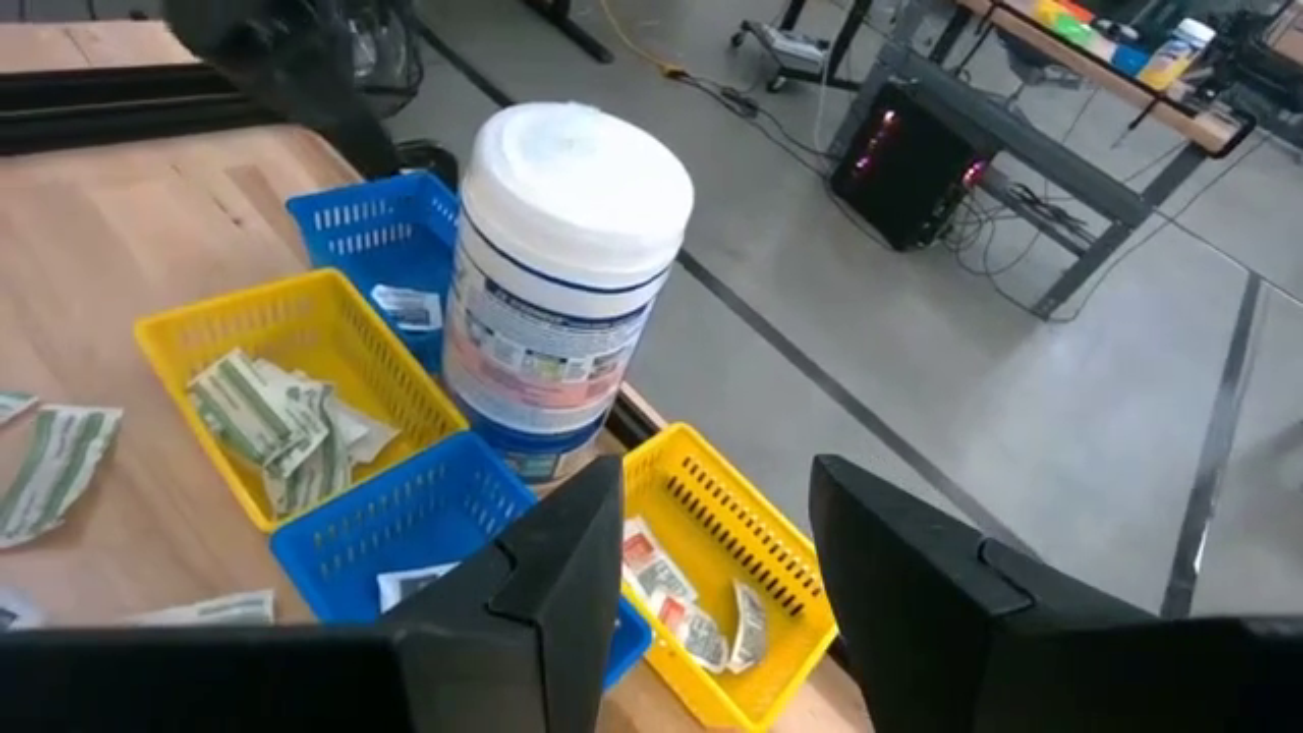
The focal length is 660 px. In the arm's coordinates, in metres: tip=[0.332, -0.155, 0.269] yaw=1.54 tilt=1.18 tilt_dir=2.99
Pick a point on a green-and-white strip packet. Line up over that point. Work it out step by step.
Green-and-white strip packet: pixel (74, 434)
Going straight down, the gripper lands: below the picture
Offset right in the picture ≈ -0.265 m
Offset up in the picture ≈ 0.158 m
Picture right, in the arm's axes = (cos(yaw), sin(yaw)) = (cos(1.54), sin(1.54)) = (0.031, 1.000)
Picture up, in the arm's axes = (-sin(yaw), cos(yaw)) = (-1.000, 0.031)
Move = offset right · picture right + offset up · picture up = -0.265 · (0.031, 1.000) + 0.158 · (-1.000, 0.031) = (-0.166, -0.260) m
Target = tip + move = (0.332, -0.155) + (-0.166, -0.260) = (0.166, -0.415) m
Distance to move = √((-0.166)² + (-0.260)²) = 0.308 m
Lined up before moving (within 0.02 m)? 0.308 ≥ 0.02, so no
